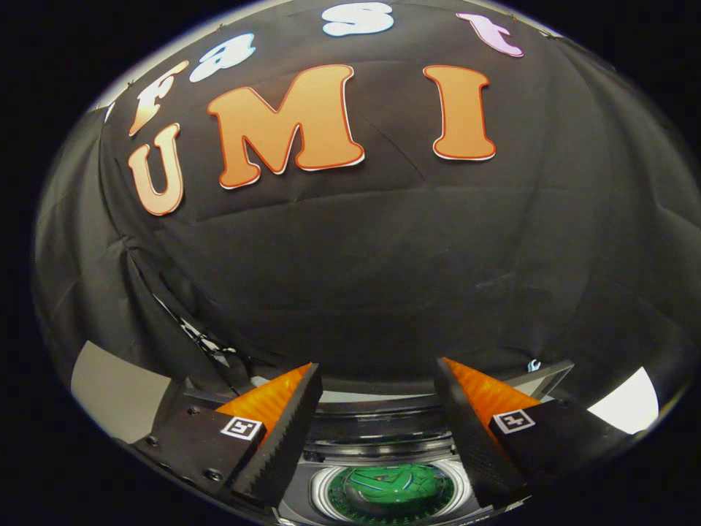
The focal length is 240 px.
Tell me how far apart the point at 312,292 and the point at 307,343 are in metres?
0.311

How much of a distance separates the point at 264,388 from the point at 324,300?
2.093 feet

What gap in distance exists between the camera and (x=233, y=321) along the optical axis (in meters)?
0.873

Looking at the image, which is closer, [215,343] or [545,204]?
[545,204]

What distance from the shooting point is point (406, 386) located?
98.6cm

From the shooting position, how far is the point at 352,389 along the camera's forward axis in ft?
3.447

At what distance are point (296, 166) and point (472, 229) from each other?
507mm

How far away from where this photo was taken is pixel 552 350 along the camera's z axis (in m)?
0.704

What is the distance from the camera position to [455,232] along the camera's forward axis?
59.8cm

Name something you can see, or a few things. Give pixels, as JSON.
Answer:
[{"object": "washing machine", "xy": [388, 491]}]

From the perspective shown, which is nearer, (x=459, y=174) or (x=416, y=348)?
(x=459, y=174)

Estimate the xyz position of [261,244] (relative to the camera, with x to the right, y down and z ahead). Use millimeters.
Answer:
(-256, -61, 642)

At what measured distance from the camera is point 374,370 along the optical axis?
3.104 ft

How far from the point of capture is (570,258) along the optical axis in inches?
21.41

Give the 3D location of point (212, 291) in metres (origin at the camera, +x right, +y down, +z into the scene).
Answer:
(-0.527, 0.117, 0.777)

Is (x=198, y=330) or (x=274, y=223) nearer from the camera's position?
(x=274, y=223)

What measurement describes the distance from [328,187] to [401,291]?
1.335 ft

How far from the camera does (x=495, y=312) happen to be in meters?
0.727
